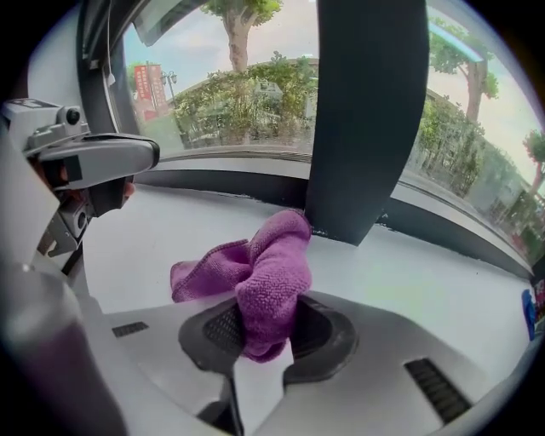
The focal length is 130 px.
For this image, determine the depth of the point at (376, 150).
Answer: About 7.2 centimetres from the camera.
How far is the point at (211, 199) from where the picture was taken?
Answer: The point at (211, 199) sits about 23.2 centimetres away.
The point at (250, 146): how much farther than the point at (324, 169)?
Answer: Estimated 14.5 centimetres.
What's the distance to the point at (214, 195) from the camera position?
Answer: Around 24.0 centimetres.
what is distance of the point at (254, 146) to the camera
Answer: Roughly 24.3 centimetres from the viewpoint.
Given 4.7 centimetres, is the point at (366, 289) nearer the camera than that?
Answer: Nope.
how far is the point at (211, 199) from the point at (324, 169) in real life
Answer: Around 20.8 centimetres, point to point.
